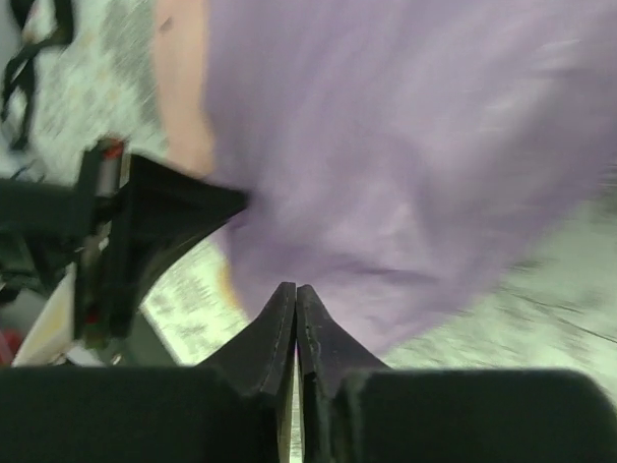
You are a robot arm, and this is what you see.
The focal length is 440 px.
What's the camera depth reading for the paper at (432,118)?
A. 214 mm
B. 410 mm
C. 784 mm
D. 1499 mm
A

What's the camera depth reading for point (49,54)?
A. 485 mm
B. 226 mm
A

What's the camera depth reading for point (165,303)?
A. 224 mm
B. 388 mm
B

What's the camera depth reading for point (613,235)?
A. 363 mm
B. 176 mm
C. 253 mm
B

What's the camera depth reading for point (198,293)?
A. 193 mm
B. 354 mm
B

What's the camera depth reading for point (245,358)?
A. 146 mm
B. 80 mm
B

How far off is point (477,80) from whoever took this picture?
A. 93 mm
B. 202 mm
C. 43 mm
B

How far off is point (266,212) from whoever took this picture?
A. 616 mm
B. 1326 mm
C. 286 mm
C

